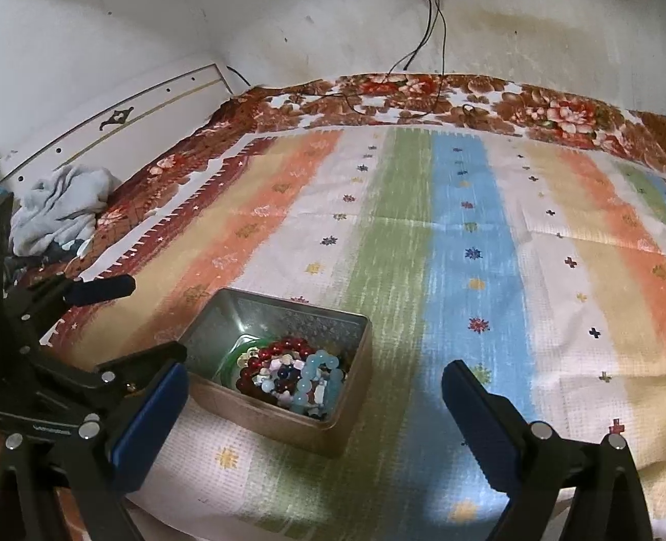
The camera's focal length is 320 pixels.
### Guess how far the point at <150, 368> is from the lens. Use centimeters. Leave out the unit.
13.5

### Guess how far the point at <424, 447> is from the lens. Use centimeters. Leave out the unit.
20.6

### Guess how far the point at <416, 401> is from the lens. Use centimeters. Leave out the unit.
23.8

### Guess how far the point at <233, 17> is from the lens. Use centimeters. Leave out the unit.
97.9

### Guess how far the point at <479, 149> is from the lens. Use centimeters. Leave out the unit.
60.5

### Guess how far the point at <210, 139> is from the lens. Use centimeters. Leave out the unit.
87.3

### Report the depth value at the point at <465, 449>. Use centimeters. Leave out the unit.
19.6

